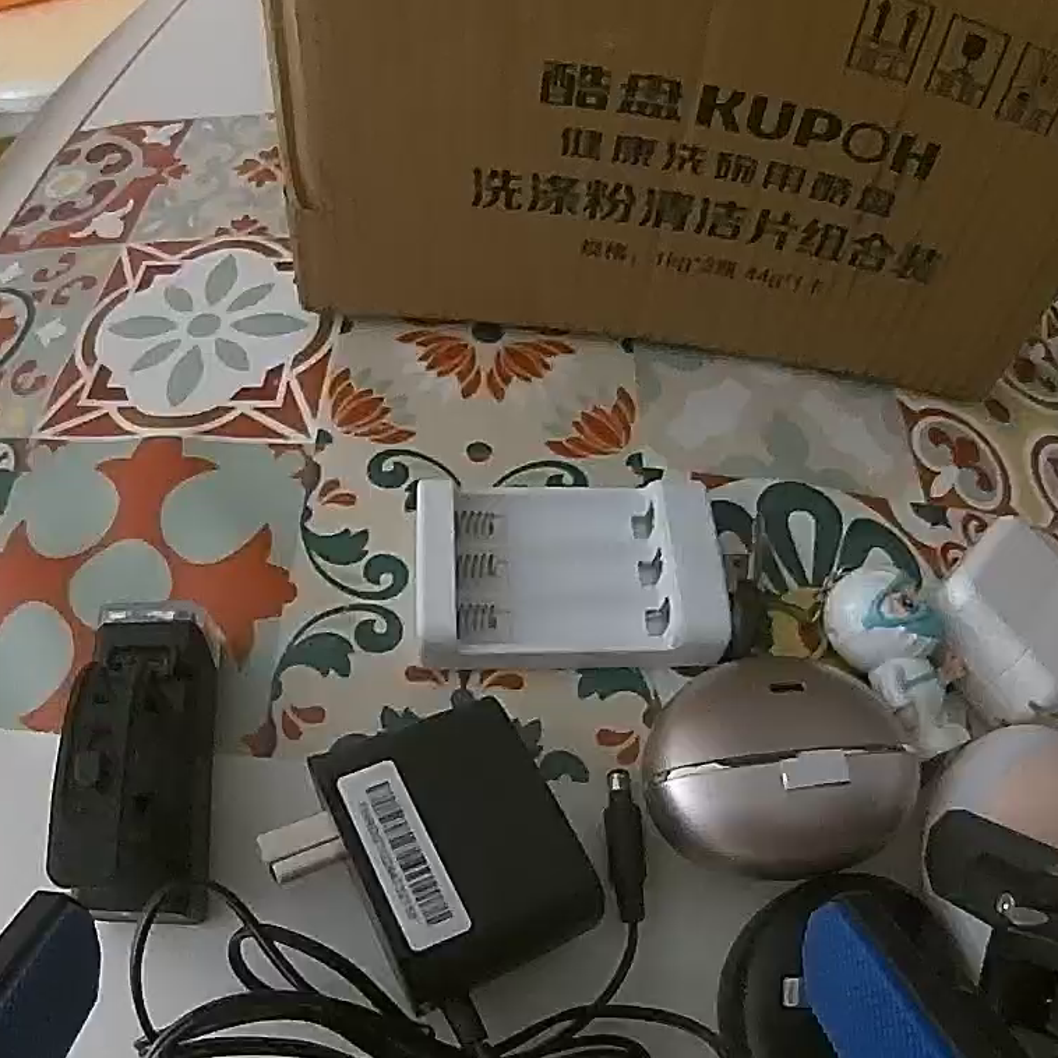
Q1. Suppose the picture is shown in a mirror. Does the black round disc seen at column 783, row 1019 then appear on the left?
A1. Yes.

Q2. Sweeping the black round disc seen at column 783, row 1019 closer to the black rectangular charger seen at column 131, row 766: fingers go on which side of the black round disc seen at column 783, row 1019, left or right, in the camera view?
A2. Right.

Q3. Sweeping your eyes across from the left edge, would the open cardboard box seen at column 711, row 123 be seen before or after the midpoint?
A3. After.

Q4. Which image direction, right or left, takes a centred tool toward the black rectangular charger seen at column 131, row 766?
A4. Left.

